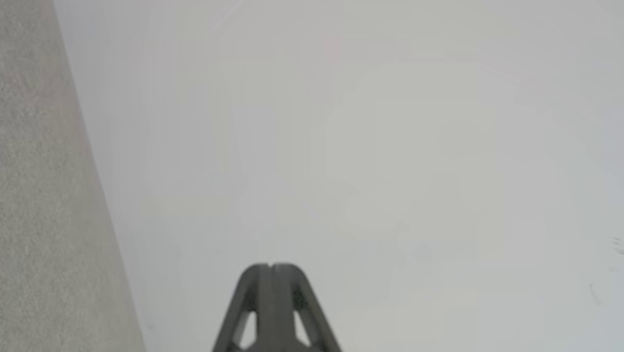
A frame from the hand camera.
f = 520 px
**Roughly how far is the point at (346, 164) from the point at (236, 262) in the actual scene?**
Roughly 19.9 centimeters.

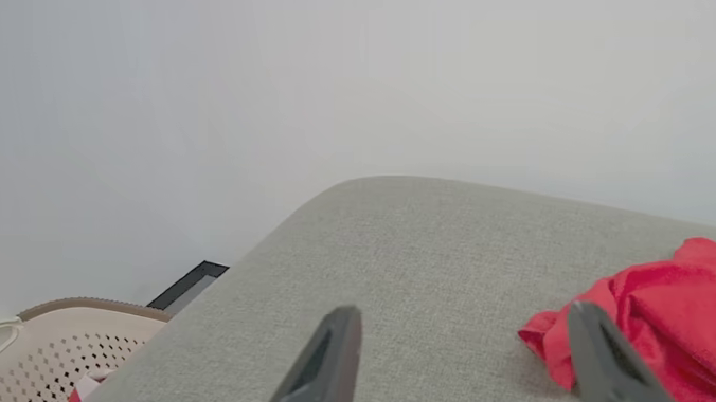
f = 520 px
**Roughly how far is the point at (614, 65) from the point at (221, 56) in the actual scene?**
Roughly 47.5 centimeters.

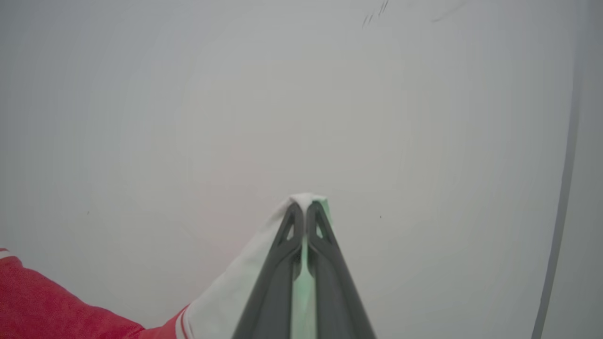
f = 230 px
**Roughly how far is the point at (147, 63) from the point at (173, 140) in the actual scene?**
Roughly 15.5 centimeters.

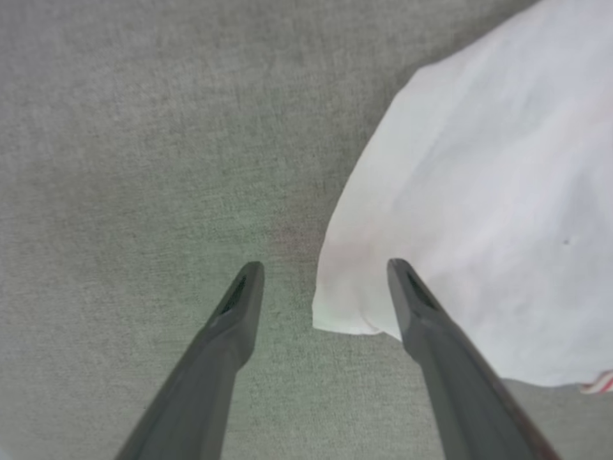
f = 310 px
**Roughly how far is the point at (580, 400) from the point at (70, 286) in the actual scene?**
Roughly 24.4 centimeters.

